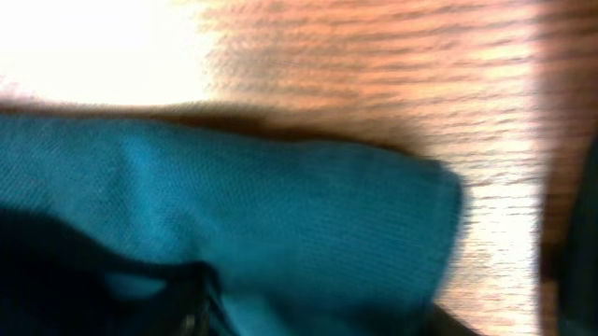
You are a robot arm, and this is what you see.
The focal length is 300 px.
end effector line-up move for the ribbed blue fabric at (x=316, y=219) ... 0.2 inches right, 1.2 inches up.
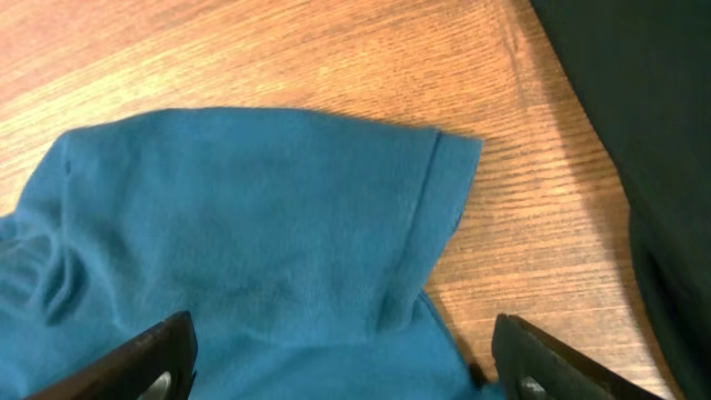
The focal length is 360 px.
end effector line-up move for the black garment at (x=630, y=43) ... 4.4 inches right, 2.7 inches up.
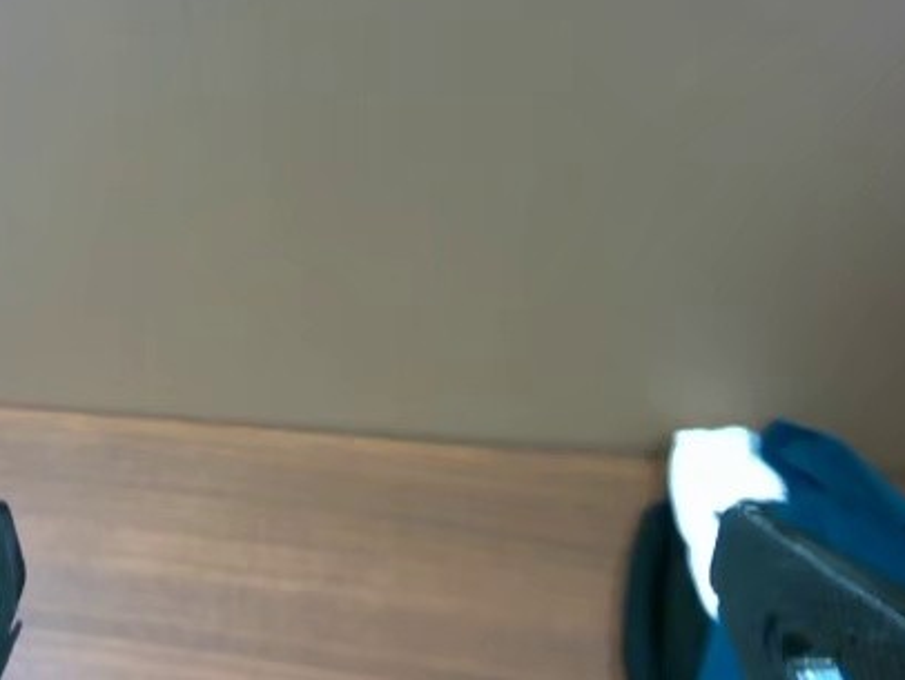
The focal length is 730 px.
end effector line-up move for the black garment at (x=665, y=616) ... 6.9 inches right, 12.2 inches down.
